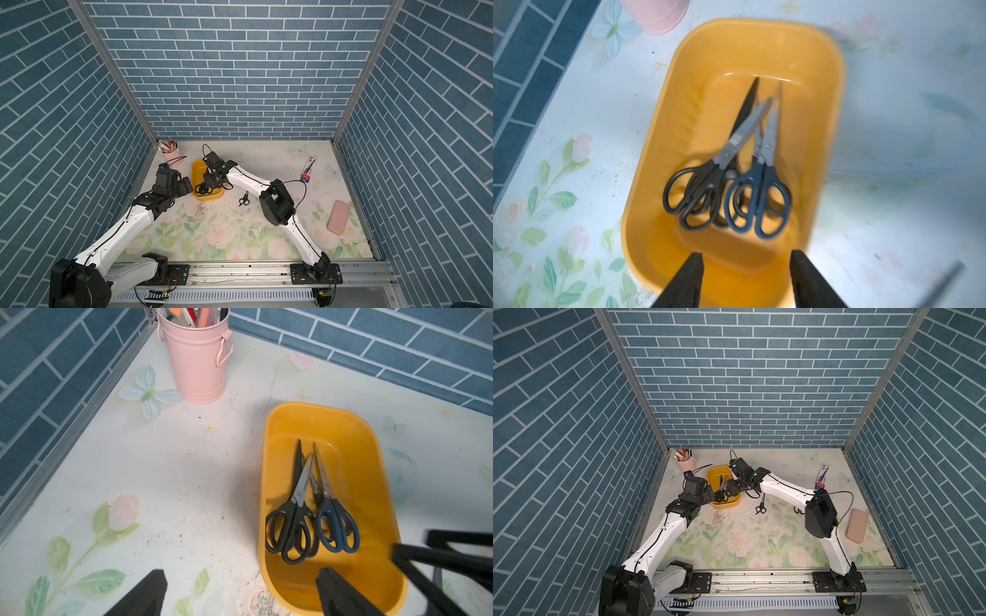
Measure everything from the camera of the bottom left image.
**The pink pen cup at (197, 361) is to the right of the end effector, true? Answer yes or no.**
no

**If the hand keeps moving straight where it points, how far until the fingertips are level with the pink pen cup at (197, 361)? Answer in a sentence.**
The forward offset of the pink pen cup at (197, 361) from the gripper's fingertips along the tool axis is 219 millimetres.

